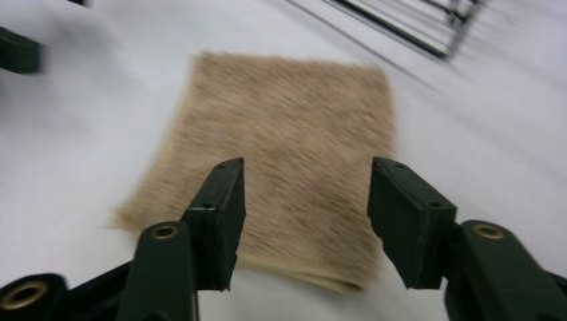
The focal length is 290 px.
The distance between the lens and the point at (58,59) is 0.22 m.
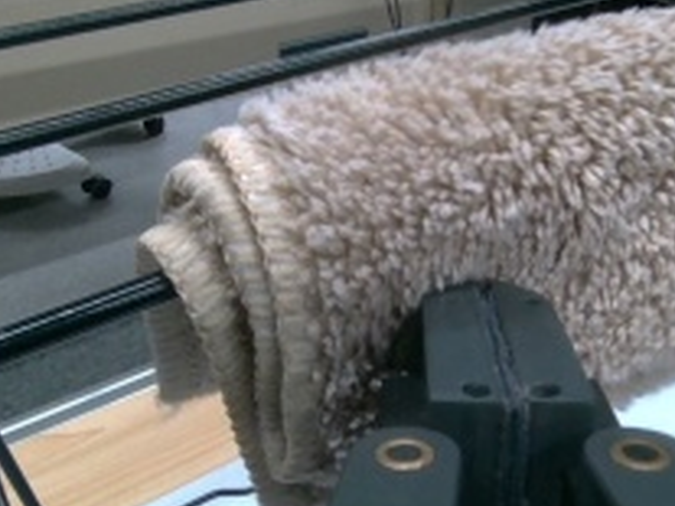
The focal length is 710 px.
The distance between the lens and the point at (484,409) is 0.08 m.
